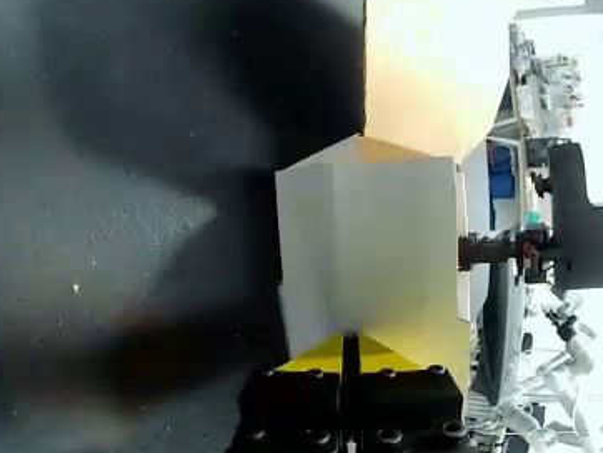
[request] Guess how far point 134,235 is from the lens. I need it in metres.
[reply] 0.097
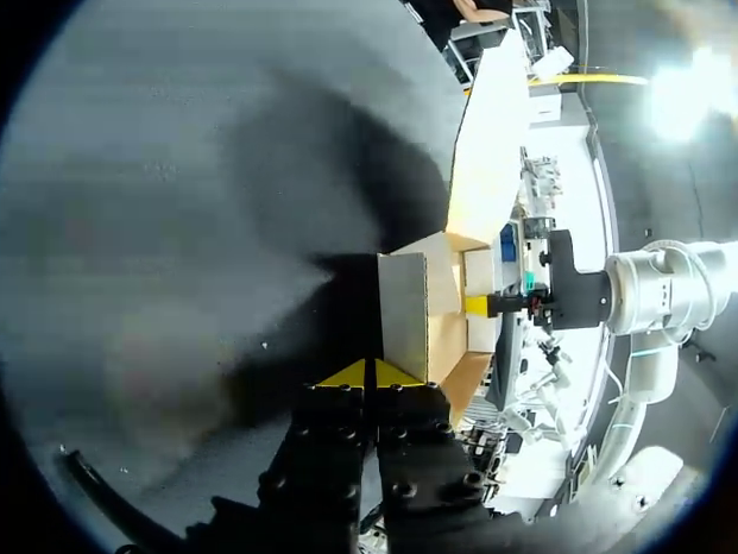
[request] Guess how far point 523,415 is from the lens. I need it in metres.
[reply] 1.519
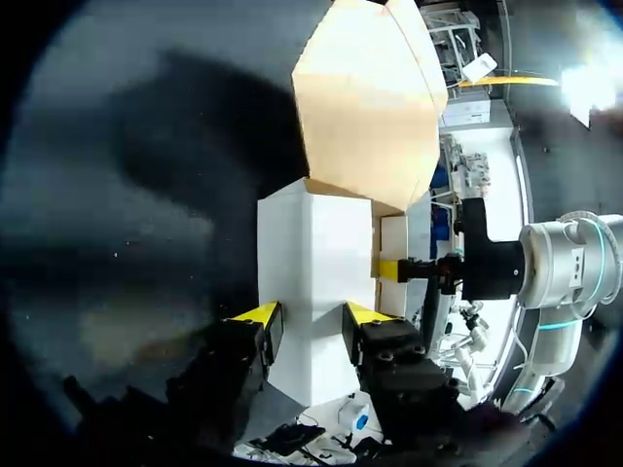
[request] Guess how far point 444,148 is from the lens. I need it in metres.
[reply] 3.615
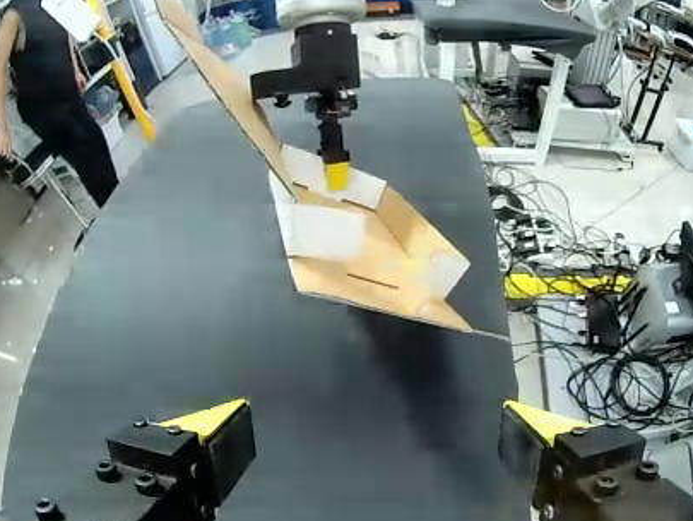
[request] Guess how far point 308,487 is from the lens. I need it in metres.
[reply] 0.273
